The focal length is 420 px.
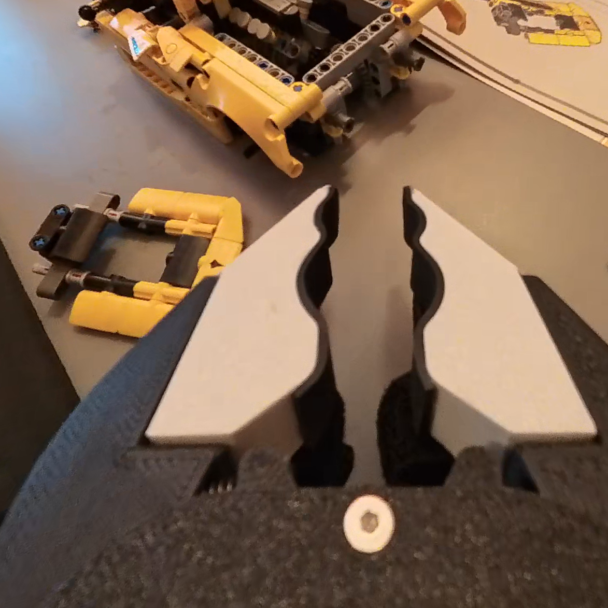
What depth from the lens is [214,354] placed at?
0.271ft

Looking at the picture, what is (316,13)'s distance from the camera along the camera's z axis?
0.212 m

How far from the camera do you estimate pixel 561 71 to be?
18.5cm

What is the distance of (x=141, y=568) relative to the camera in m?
0.055

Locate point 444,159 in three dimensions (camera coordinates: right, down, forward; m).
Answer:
(0.069, -0.070, 0.187)

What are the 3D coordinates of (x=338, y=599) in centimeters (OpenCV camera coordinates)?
(0.4, 3.0, 4.9)

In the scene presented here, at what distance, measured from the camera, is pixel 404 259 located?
0.176 m

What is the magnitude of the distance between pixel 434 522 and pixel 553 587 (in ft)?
0.044

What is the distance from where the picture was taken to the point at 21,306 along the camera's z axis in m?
0.211

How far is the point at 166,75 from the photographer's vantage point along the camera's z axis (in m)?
0.216

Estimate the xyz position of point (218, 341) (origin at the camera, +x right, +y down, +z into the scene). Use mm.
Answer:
(-15, 6, 85)

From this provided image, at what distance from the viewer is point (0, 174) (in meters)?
0.257

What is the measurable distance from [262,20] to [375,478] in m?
0.216

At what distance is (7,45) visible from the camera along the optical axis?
1.004ft
